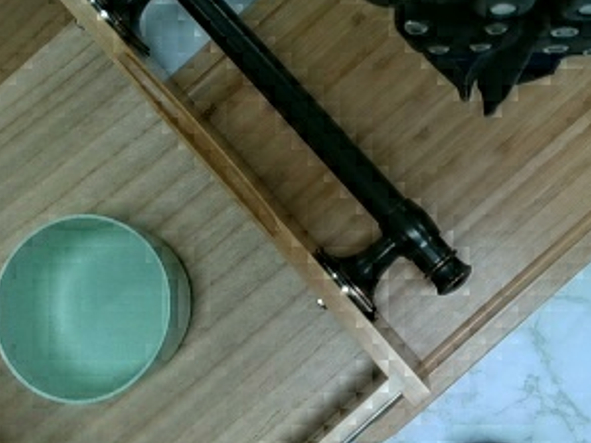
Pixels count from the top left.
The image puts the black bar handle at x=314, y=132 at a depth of 366 mm.
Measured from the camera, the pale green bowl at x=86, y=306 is 432 mm away.
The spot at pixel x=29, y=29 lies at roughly 447 mm from the camera.
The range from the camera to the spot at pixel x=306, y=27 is 449 mm.
